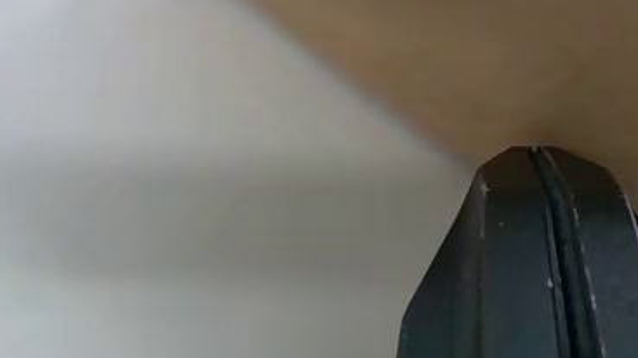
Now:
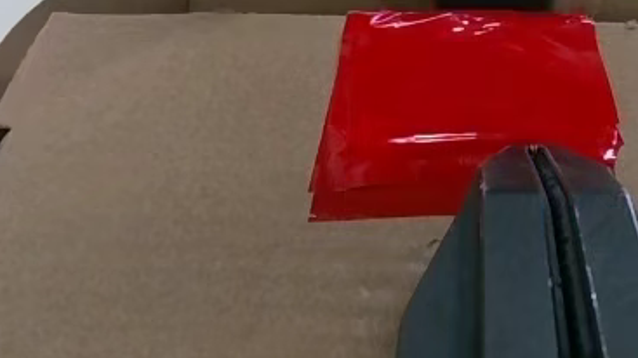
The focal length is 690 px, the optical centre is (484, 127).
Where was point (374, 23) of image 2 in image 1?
out of view
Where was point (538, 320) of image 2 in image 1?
on the gripper
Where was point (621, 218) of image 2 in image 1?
on the gripper
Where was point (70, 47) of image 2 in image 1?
out of view
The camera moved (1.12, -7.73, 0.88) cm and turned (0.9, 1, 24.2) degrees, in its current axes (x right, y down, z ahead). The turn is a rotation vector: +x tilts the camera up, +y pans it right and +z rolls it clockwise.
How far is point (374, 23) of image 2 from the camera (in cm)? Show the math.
Match in image 1: out of view, so can't triangulate
Depth ≈ 12.8 cm
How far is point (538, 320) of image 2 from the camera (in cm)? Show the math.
Match in image 1: it moves with the camera, so can't triangulate
Depth ≈ 6.1 cm
